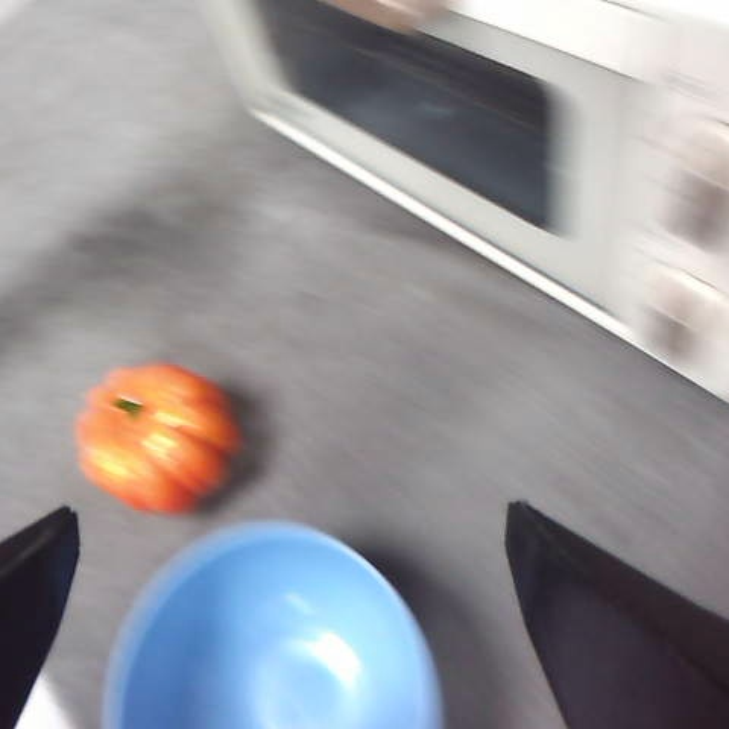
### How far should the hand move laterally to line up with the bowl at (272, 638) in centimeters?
left by 1.0 centimeters

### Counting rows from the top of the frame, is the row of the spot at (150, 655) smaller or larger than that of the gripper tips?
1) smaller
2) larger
2)

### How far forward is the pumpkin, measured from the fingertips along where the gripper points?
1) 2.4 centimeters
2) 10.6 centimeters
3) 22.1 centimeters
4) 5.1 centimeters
3)

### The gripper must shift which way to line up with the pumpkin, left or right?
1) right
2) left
2)

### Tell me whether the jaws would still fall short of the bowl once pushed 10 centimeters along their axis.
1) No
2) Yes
2)

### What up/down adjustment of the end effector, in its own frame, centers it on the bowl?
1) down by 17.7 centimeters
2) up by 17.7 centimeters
1)

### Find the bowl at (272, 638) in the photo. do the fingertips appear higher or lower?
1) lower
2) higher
2)

